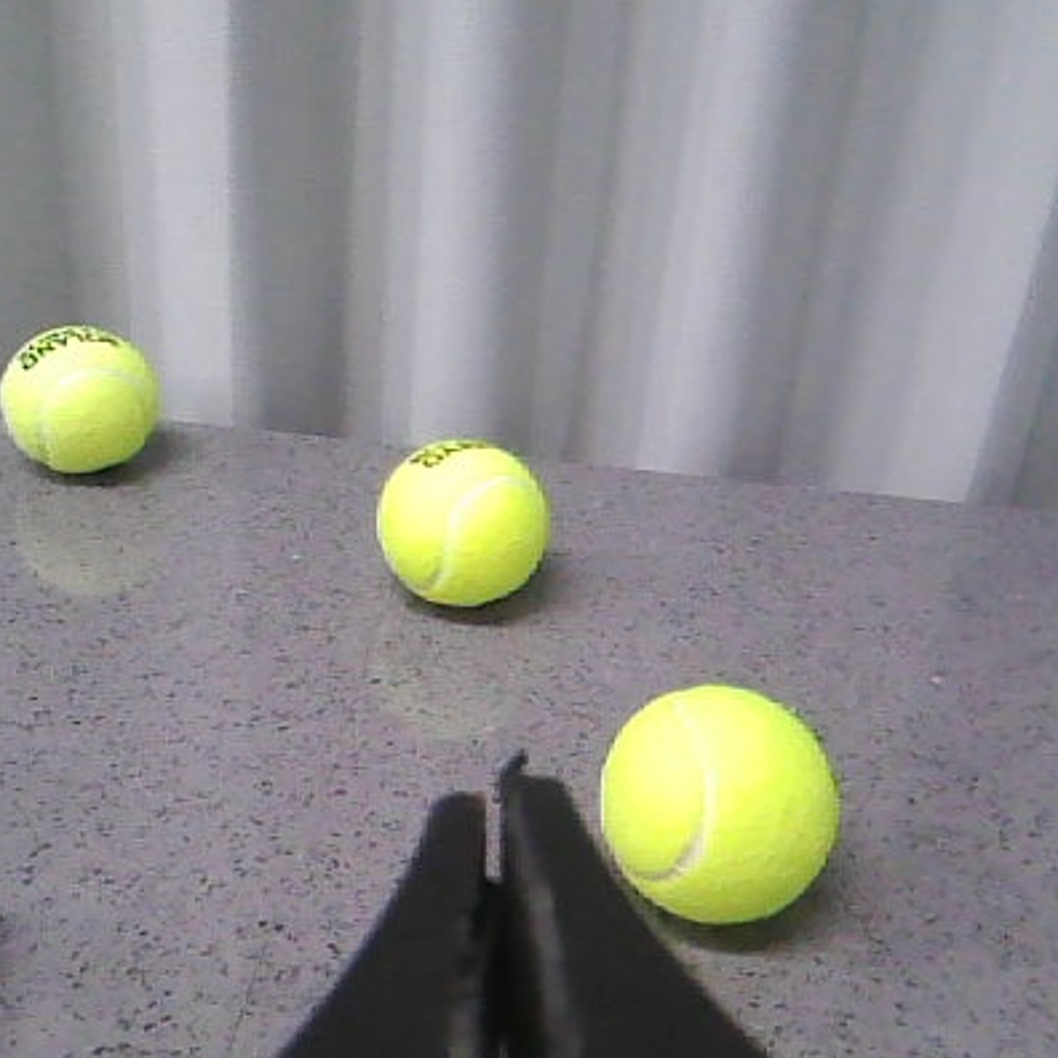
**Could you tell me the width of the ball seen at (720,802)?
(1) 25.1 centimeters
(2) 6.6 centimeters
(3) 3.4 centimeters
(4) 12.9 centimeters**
2

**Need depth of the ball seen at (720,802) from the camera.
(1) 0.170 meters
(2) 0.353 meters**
2

